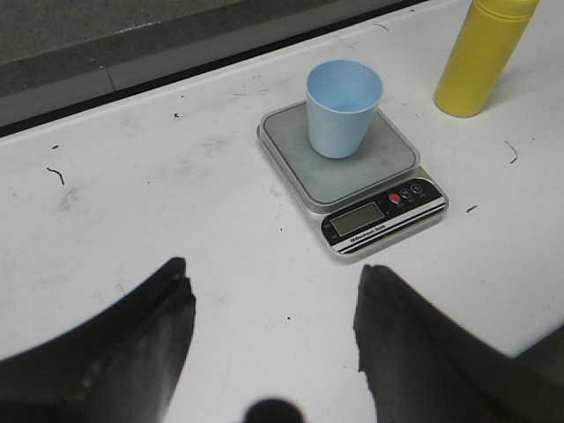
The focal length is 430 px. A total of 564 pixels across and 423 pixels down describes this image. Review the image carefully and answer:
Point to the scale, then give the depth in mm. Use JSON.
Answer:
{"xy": [308, 176], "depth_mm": 457}

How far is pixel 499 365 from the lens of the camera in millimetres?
73

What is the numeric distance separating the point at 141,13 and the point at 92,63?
82 mm

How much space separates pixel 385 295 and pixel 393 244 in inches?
14.32

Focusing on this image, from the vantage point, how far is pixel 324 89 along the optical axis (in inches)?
17.93

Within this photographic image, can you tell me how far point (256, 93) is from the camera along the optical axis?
584mm

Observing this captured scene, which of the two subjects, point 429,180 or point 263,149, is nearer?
point 429,180

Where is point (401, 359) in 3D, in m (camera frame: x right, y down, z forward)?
(0.025, 0.036, 0.092)

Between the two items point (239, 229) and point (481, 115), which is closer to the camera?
point (239, 229)

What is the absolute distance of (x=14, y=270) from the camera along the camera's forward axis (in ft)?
1.407

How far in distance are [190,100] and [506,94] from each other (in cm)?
42.6

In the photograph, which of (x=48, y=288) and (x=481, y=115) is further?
(x=481, y=115)

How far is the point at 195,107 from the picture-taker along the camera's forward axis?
1.853 ft

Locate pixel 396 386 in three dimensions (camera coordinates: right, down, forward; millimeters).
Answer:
(25, 42, 94)

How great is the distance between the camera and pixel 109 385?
70 millimetres

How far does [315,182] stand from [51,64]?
0.323 m

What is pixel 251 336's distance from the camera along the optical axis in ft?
1.299

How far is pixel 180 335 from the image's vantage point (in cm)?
10.7
